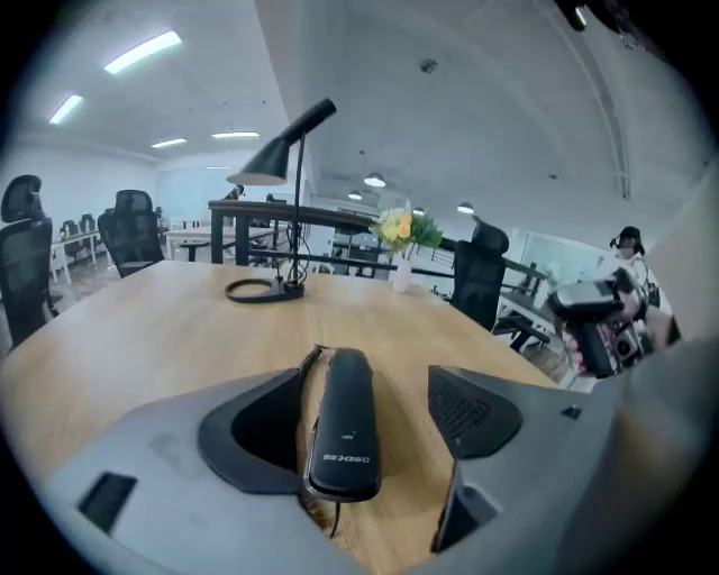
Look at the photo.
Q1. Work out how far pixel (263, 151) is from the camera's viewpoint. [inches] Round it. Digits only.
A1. 11

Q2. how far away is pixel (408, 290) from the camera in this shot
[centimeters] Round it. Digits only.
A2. 66

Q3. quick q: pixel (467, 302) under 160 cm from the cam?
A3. Yes

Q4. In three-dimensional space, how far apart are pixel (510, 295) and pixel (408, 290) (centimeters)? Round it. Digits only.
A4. 103

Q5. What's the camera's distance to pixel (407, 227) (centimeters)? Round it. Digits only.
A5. 49

